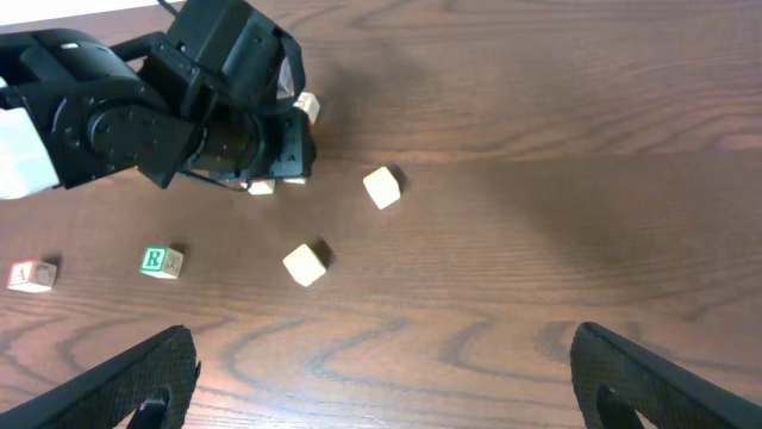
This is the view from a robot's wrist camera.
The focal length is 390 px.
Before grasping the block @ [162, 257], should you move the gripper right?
No.
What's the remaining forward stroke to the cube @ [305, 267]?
27.4 cm.
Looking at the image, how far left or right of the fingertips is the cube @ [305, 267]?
Left: 7.8 cm.
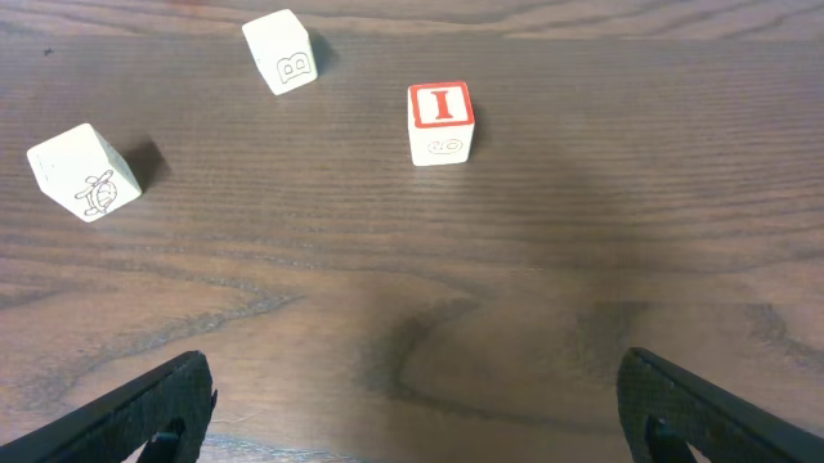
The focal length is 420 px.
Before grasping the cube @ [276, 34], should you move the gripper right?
No.
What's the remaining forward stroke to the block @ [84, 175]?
11.2 cm.
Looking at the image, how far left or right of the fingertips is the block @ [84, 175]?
Left: 15.0 cm.
